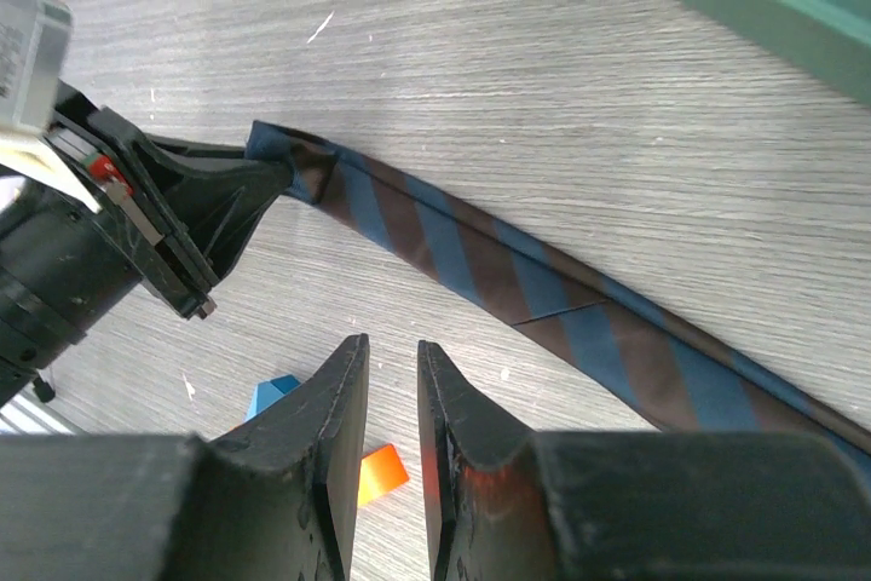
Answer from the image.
answer left or right: which way must the green divided tray at x=840, y=36 move to be horizontally centred in the image?
Answer: Left.
The green divided tray at x=840, y=36 won't move. To reach it, does the fabric at x=693, y=386 go up or down in the image?
Answer: Up.
Does moving the fabric at x=693, y=386 to where the green divided tray at x=840, y=36 is mean moving it farther from the camera or closer to the camera?
Answer: Closer.
In the picture, do the jaws of the gripper sit to the left or to the right of the fabric at x=693, y=386?
Answer: Left.
